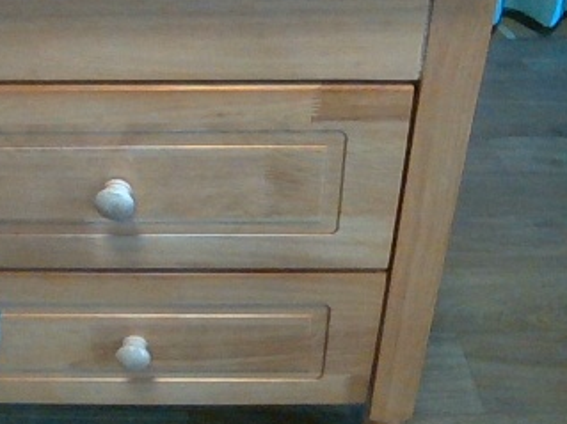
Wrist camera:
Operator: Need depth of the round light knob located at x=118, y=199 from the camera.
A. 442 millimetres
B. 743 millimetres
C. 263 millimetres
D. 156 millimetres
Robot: A. 442 millimetres
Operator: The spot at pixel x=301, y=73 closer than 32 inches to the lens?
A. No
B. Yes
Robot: B. Yes
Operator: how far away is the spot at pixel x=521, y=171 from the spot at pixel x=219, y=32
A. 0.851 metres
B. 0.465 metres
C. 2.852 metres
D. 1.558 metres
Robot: A. 0.851 metres
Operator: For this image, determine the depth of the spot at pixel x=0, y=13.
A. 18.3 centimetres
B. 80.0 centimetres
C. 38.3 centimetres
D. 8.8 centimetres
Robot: C. 38.3 centimetres
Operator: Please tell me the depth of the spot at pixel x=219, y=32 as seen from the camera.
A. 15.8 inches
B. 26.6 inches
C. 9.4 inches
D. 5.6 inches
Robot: A. 15.8 inches
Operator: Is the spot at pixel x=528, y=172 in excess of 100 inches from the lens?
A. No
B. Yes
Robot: A. No
